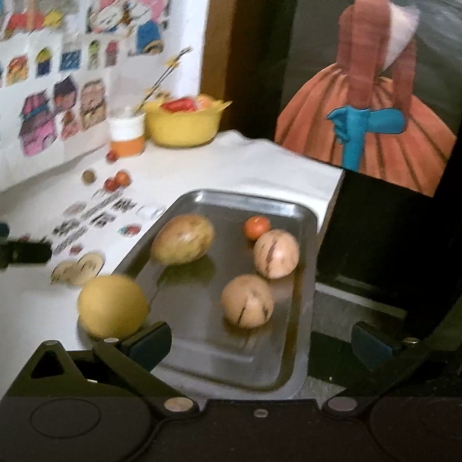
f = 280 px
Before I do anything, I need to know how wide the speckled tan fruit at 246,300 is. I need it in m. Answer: 0.044 m
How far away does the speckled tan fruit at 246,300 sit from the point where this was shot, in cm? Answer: 23.1 cm
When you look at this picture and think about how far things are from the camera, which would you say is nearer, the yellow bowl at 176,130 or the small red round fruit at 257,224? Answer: the small red round fruit
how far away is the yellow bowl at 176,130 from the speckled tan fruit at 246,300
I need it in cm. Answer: 48.1 cm
